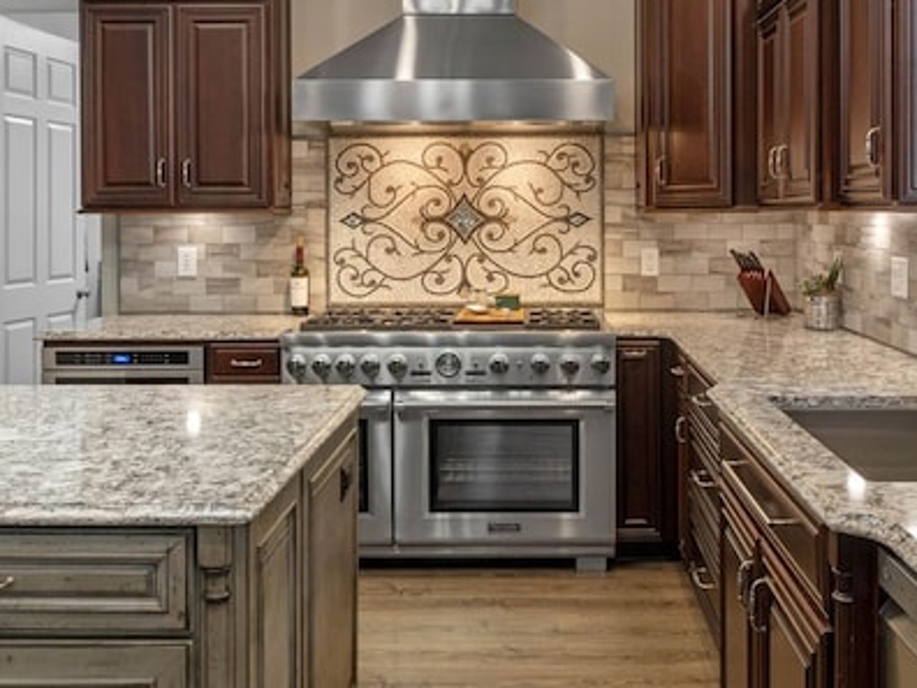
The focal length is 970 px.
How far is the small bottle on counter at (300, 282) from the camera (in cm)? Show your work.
Opposite edges: (299, 240), (299, 315)
Actual span: about 31.9 cm
Span in pixels = 315 - 240 = 75 px
Depth = focal length * actual span / span in pixels = 970 * 31.9 / 75 = 412.6 cm
